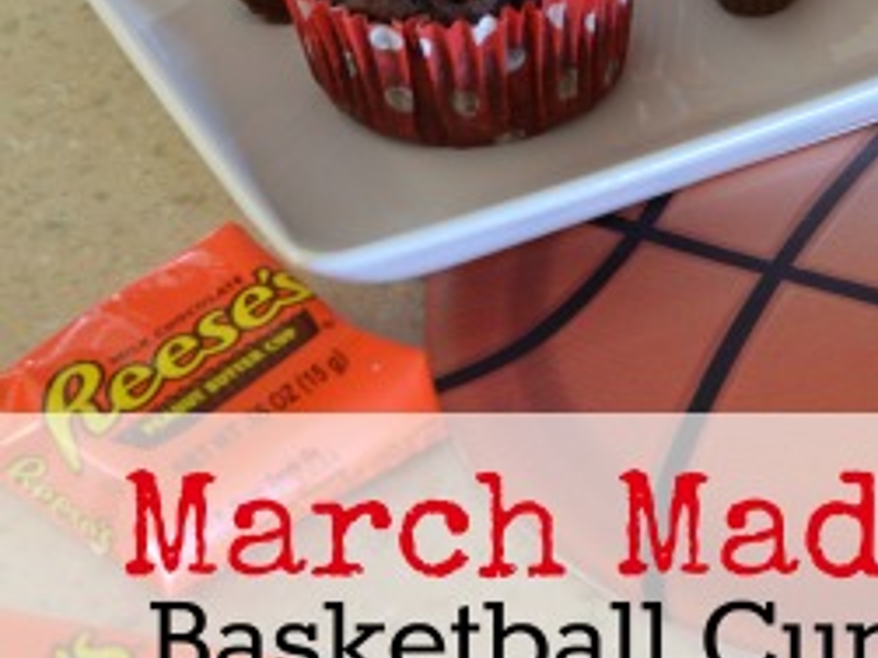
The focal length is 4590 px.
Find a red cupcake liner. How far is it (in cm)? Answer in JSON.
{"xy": [473, 57], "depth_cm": 80.7}
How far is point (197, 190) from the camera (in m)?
0.814
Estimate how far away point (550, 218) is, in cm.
78.3
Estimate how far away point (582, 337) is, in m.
0.766
